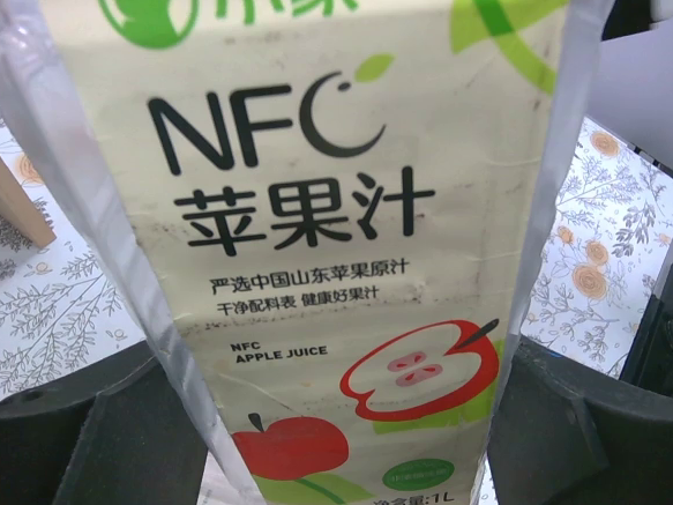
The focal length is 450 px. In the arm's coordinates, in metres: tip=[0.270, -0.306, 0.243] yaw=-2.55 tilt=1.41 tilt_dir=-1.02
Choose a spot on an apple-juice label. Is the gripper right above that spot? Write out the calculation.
Apple-juice label: pixel (321, 147)
Spot straight below the gripper: (280, 431)
Error right in the image ~ -0.025 m (measured in the arm's xy plane; from this camera angle, the point appears right of the landing spot)
Error up in the image ~ -0.022 m (measured in the arm's xy plane; from this camera angle, the point appears above the landing spot)
Image right, in the arm's axes = (cos(yaw), sin(yaw)) = (cos(-2.55), sin(-2.55)) = (-0.830, -0.558)
Image up, in the arm's axes = (-sin(yaw), cos(yaw)) = (0.558, -0.830)
Move = error right * image right + error up * image up = -0.025 * (-0.830, -0.558) + (-0.022) * (0.558, -0.830) = (0.008, 0.032) m
New position = tip + move = (0.270, -0.306) + (0.008, 0.032) = (0.278, -0.274) m
Length of the move = sqrt(0.008**2 + 0.032**2) = 0.033 m
Lined up (within 0.02 m)? 0.033 >= 0.02, so no
